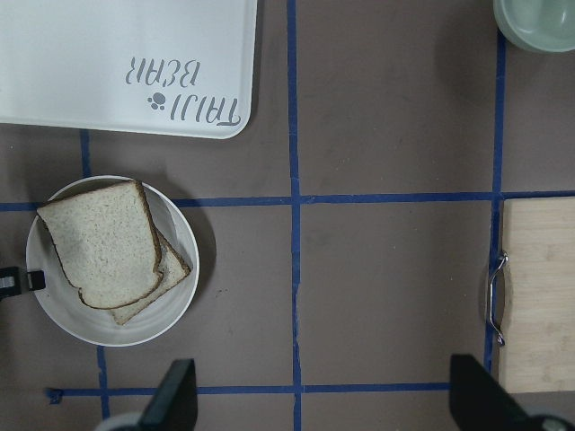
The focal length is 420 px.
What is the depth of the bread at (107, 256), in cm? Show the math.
Real span ≈ 13.5 cm
Edges: (88, 192), (122, 306)
Span in the image = √((122 − 88)² + (306 − 192)²) = 119 px
Depth = focal length × real span ÷ span in the image = 420 × 13.5 ÷ 119 = 47.6 cm
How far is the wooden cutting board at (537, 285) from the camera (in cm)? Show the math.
Real span ≈ 23.5 cm
Edges: (537, 198), (537, 391)
Span in the image = 391 − 198 = 193 px
Depth = focal length × real span ÷ span in the image = 420 × 23.5 ÷ 193 = 51.1 cm
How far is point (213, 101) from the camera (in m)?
0.478
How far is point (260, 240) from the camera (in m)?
0.501
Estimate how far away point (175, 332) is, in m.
0.518
